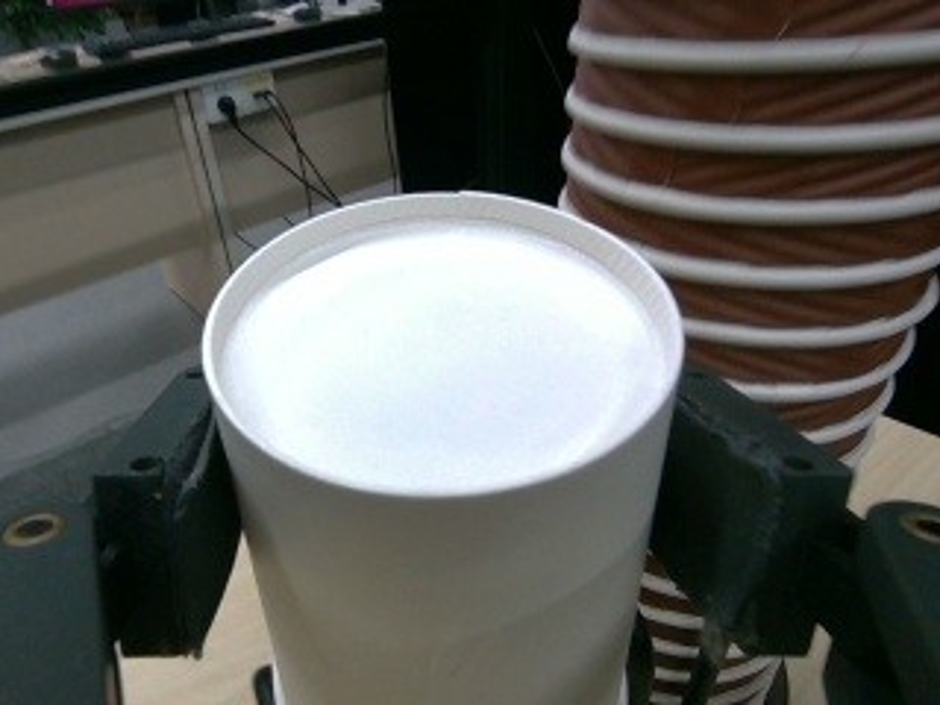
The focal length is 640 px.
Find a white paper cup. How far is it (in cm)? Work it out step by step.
Pixel: (442, 442)
Edges: (227, 449), (662, 449)
Apparent size = 662 − 227 = 435 px
Real size ≈ 4.8 cm
Depth = focal length × real size / apparent size = 640 × 4.8 / 435 = 7.1 cm
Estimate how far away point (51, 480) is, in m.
1.329
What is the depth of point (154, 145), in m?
1.324
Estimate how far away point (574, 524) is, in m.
0.066
